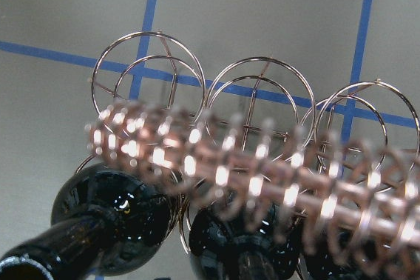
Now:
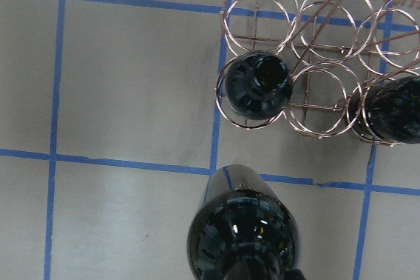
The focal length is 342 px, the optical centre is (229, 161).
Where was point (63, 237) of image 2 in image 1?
out of view
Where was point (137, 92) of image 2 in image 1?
[3, 168]
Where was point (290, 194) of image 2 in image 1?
out of view
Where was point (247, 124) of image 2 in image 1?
hidden
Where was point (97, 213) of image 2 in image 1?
out of view
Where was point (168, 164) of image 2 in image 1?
hidden
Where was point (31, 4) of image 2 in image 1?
out of view
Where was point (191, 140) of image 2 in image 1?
hidden
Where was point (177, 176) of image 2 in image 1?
out of view
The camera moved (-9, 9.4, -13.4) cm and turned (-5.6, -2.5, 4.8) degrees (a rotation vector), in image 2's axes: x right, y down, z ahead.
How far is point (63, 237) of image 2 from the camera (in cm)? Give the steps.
In image 1: out of view, so can't triangulate
Depth by eye ≈ 53.3 cm
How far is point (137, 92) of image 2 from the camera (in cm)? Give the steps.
In image 1: (3, 168)
Lens distortion: small
Without the rotation = (3, 168) rotated by (5.6, 2.5, -4.8) degrees = (24, 153)
Disparity in x = 24 − 137 = -113 px
Pixels from centre = 24 − 229 = -205 px
Depth = (focal length × move right − pixels from centre × move ahead) ÷ disparity = (342 × (-9) − (-205) × (-13.4)) ÷ (-113) = (-3078 − 2747) ÷ (-113) = -5825 ÷ (-113) = 51.5 cm
